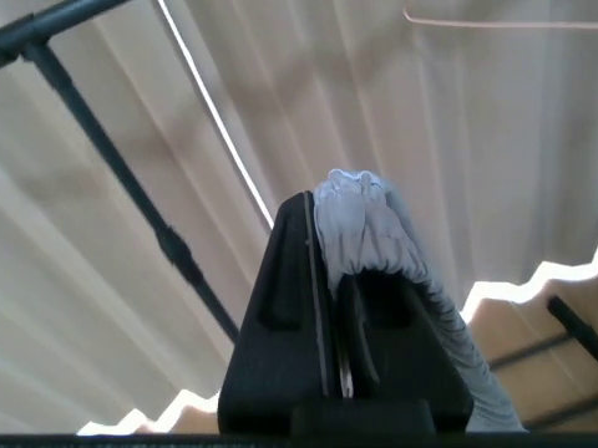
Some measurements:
The picture puts the spot at pixel (510, 371) at a depth of 1082 millimetres.
The camera sees the spot at pixel (80, 357) at a depth of 1065 millimetres.
The distance between the lens and the spot at pixel (366, 187) is 123 millimetres.
The spot at pixel (506, 337) is at a depth of 1148 millimetres.
In this image, the depth of the spot at pixel (131, 345) is roughly 1103 millimetres.
Of the two, the spot at pixel (322, 171) and the spot at pixel (182, 347), the one nearest the camera is the spot at pixel (322, 171).
